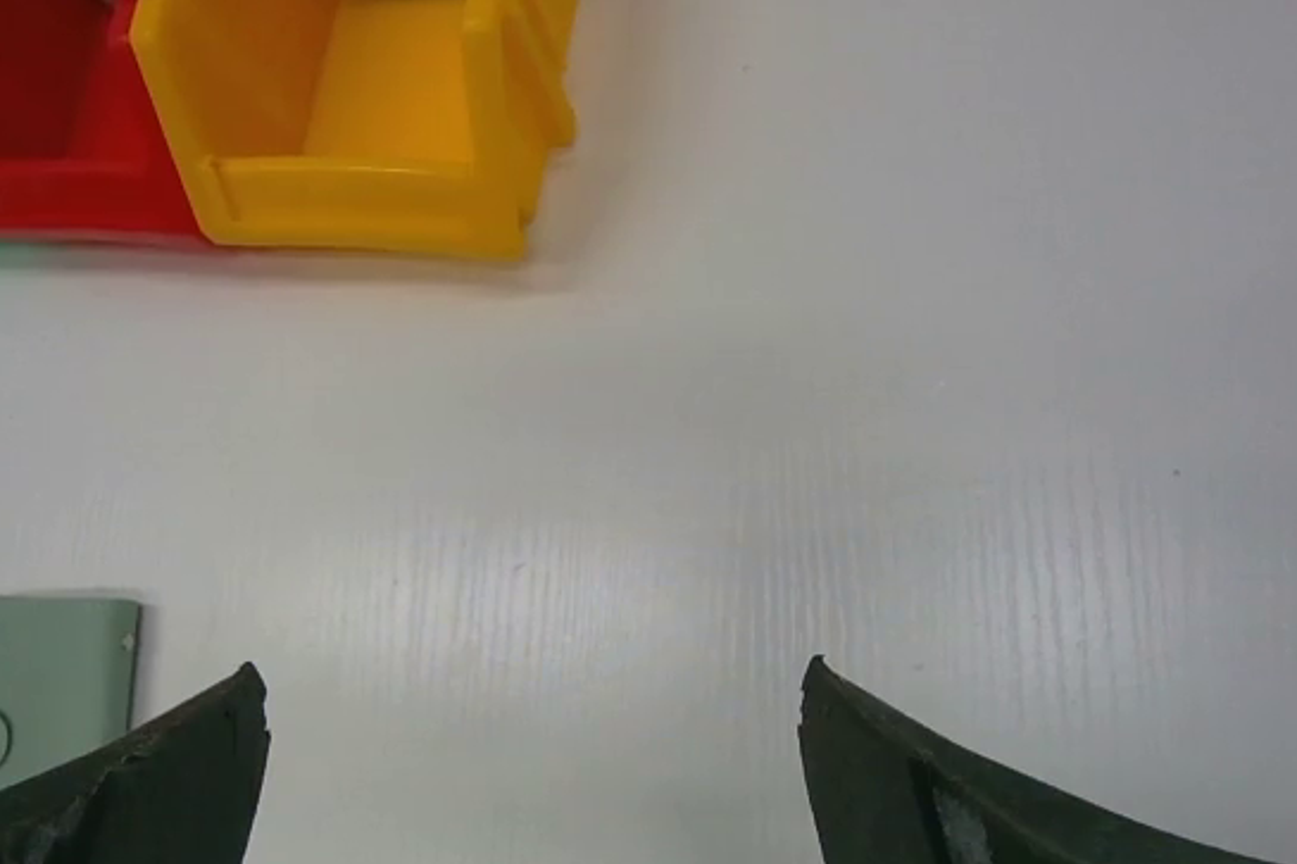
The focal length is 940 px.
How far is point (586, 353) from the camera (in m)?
0.308
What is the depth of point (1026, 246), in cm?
27.1
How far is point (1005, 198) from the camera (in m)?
0.275
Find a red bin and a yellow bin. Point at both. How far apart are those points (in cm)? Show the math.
Red bin: at (15, 91), depth ≈ 36.7 cm
Yellow bin: at (331, 120), depth ≈ 35.0 cm
Gap across the image ≈ 13.2 cm
Depth gap = 36.7 - 35.0 = 1.7 cm
Total distance = √(gap across the image² + depth gap²) = √(13.2² + 1.7²) = 13.3 cm
